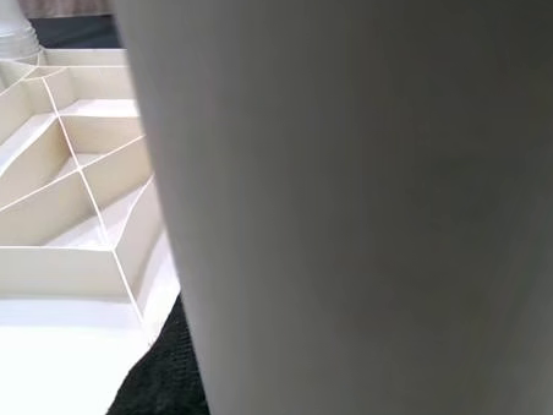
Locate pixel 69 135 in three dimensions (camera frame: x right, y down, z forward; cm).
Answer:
(-13.8, -4.8, 33.6)

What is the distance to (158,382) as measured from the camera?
0.210 ft

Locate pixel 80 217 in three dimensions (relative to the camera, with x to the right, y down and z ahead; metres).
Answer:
(-0.111, 0.006, 0.283)

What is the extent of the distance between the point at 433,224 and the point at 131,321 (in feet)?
0.67

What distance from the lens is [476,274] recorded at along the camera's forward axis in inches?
1.80

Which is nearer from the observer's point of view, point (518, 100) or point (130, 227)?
point (518, 100)

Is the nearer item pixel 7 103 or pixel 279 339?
pixel 279 339

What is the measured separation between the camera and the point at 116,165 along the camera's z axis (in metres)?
0.31

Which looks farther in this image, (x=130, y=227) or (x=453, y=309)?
(x=130, y=227)

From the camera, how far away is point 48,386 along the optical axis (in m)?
0.20

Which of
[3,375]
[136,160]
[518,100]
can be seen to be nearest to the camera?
[518,100]

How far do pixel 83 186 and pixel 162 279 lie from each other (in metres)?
0.08

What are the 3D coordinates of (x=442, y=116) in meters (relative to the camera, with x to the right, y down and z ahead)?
(0.013, -0.007, 0.039)

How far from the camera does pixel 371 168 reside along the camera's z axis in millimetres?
42

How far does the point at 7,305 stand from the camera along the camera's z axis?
24.1 cm

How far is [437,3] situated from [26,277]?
0.826 ft

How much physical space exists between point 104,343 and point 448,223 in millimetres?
205

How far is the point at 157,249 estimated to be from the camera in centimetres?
26.4

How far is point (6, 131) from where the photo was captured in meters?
0.38

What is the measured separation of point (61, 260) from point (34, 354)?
4.5 cm

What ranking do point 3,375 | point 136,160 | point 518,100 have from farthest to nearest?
point 136,160 → point 3,375 → point 518,100

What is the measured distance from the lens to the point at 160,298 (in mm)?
235

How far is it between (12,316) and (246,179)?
0.23m
